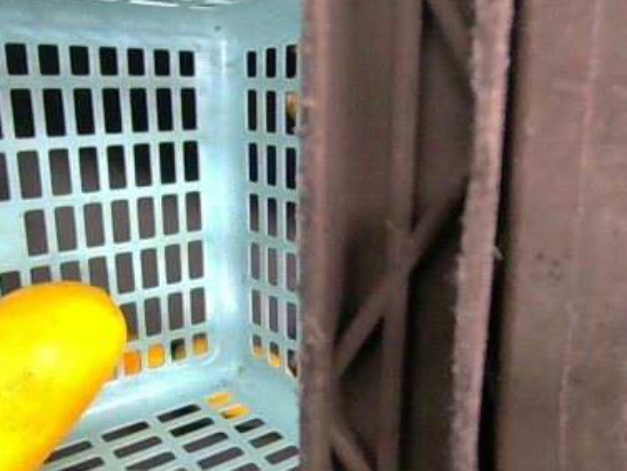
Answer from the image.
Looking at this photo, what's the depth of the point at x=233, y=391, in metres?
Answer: 0.372 metres
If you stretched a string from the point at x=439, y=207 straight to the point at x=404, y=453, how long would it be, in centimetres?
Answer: 2.9 centimetres
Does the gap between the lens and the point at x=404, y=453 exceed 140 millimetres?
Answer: nope
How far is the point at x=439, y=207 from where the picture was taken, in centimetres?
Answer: 7.3 centimetres
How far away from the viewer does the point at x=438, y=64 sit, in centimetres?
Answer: 7.3 centimetres
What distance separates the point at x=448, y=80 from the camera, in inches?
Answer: 2.8 inches
